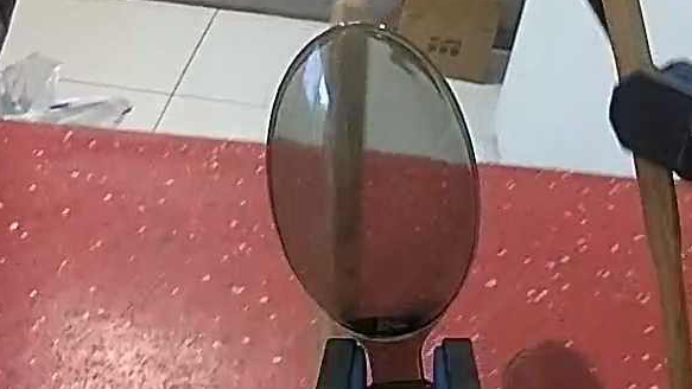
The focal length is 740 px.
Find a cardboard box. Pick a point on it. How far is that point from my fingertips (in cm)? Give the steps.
Where the fingertips would meet: pixel (400, 364), depth ≈ 13.1 cm
Cardboard box: pixel (449, 12), depth ≈ 175.1 cm
Forward = object depth − fingertip depth = 175.1 − 13.1 = 162.0 cm
Right of the fingertips ≈ 11.7 cm
Down from the fingertips ≈ -42.6 cm
Total distance = √(forward² + right² + down²) = √(162.0² + 11.7² + (-42.6)²) = 167.9 cm
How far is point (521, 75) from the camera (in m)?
1.410
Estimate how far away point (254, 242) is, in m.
0.420
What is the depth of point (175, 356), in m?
0.341
